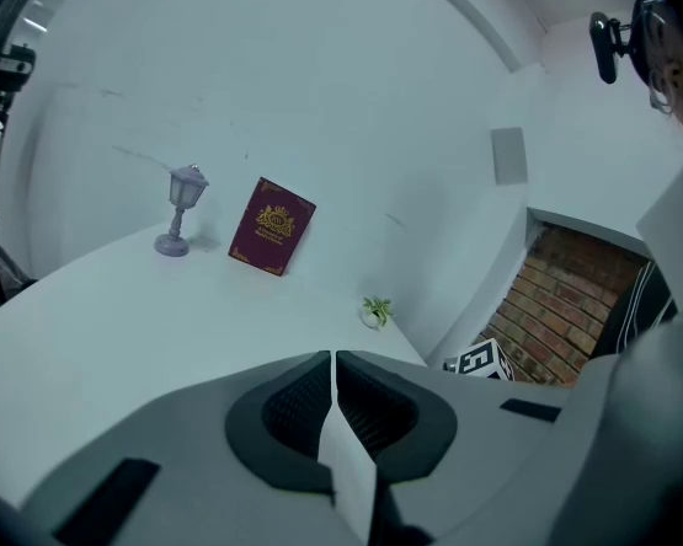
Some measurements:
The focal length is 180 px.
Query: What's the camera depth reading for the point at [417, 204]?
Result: Looks like 22.7in.
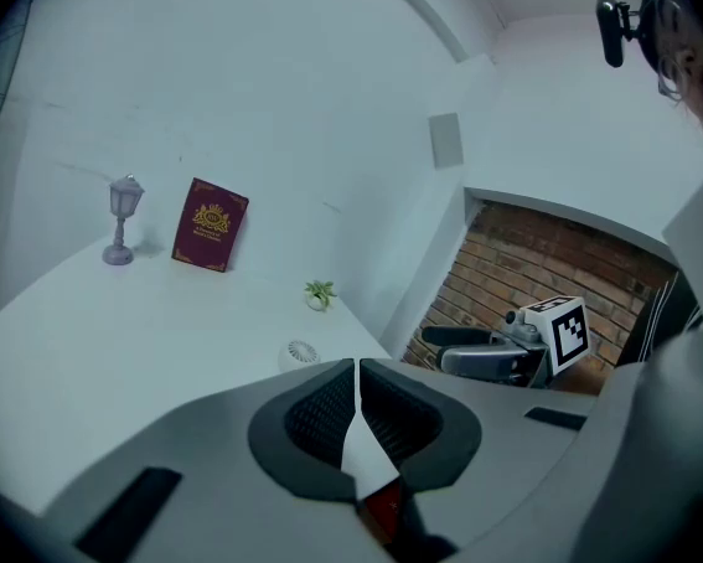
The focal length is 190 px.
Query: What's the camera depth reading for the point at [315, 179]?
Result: Looks like 21.0in.
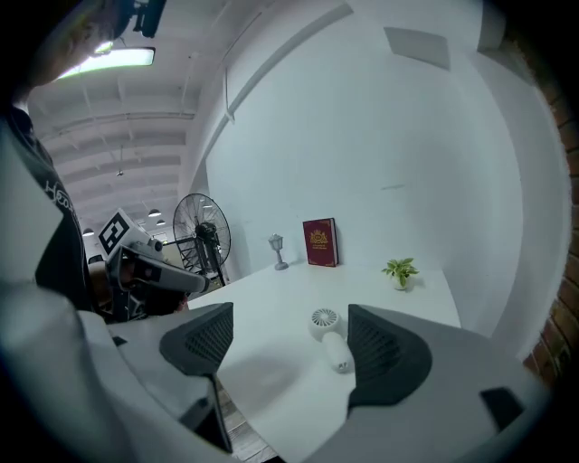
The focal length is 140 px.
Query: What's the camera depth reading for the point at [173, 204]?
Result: Looks like 160.3in.
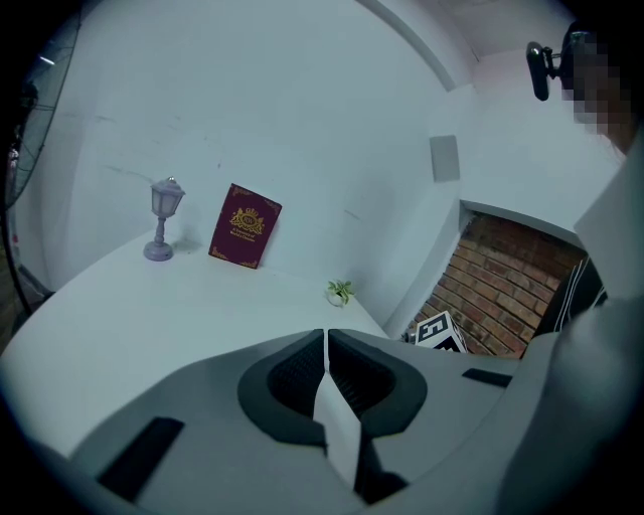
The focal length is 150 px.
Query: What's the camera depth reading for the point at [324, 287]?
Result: Looks like 23.8in.
